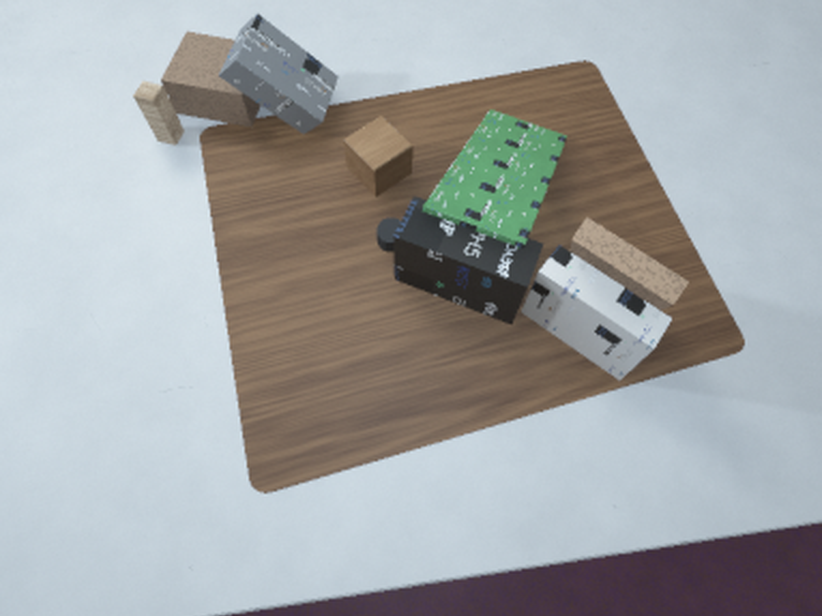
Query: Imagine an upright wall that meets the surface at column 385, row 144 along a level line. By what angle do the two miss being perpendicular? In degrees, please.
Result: 1
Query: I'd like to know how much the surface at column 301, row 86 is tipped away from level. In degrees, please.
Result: 42
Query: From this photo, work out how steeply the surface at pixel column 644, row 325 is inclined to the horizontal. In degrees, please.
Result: 1
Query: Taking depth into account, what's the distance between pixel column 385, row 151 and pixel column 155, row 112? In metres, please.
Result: 0.246
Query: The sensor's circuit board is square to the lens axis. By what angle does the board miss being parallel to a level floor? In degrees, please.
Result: 23
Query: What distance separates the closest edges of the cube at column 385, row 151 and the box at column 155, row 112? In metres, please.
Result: 0.193
